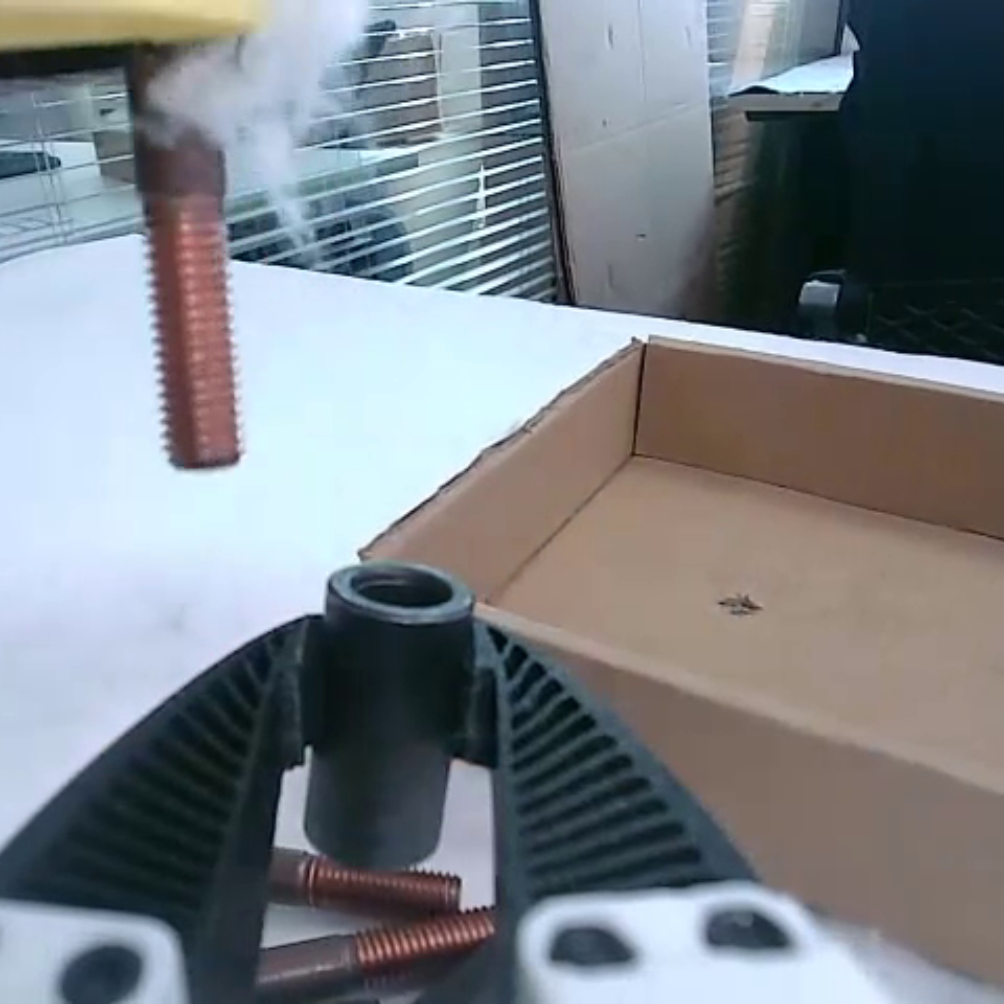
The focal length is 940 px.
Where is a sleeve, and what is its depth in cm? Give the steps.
Location: (398, 714)
Edges: (390, 563), (390, 869)
Apparent size = 869 - 563 = 306 px
Real size ≈ 4.1 cm
Depth = focal length * real size / apparent size = 940 * 4.1 / 306 = 12.6 cm
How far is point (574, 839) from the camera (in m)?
0.089
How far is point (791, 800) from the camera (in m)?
0.165
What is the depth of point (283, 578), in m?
0.295
